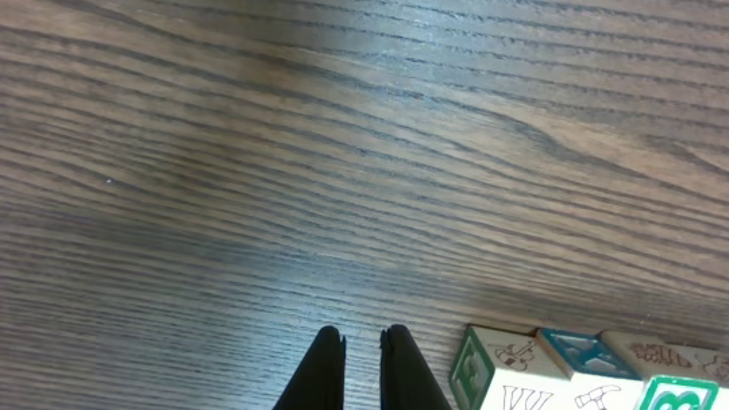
From the camera, how far is the spot at pixel 338,55 (millimetres)?

147

Out of the spot at pixel 442,247 and the spot at pixel 293,93, which one is the farther away?

spot at pixel 442,247

Between the spot at pixel 293,93 and the spot at pixel 338,55, how far is it (millimetres)?

20

What's the distance to the spot at pixel 515,173 from the camera position (millimetres)?

166

What's the camera depth reading for the spot at pixel 520,239 (millimetres)?

175

